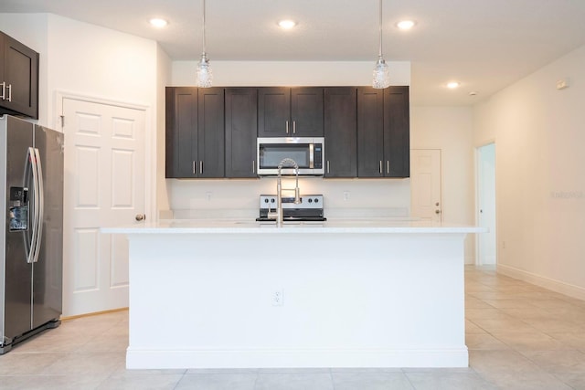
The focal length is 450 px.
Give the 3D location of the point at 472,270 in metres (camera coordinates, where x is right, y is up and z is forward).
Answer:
(2.65, -1.12, 6.66)

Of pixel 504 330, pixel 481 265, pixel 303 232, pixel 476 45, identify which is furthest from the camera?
pixel 481 265

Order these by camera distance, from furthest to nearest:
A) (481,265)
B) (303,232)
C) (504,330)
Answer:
1. (481,265)
2. (504,330)
3. (303,232)

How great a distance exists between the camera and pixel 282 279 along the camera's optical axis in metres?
2.69

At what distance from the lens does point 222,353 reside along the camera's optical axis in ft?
8.77

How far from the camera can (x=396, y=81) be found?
5.05 metres

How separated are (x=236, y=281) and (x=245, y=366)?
50 centimetres

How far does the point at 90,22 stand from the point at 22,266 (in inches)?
86.9

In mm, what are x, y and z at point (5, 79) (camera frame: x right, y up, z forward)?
(-2113, 849, 3334)

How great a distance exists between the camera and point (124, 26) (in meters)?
4.11

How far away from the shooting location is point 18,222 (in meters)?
3.12

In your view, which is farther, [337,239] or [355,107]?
[355,107]

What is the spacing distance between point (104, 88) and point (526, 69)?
4664 mm

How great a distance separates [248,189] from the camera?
16.8ft

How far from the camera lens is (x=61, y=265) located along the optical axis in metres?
3.67

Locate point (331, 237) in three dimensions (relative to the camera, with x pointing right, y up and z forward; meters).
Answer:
(0.23, -0.25, 2.67)

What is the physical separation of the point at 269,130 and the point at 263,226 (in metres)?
2.21

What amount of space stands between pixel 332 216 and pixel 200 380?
2.88 metres

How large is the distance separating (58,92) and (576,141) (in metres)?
4.99

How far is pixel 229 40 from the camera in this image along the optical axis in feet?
14.5

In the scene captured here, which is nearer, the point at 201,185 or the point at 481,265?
the point at 201,185

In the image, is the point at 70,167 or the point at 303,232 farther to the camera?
the point at 70,167

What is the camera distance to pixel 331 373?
101 inches
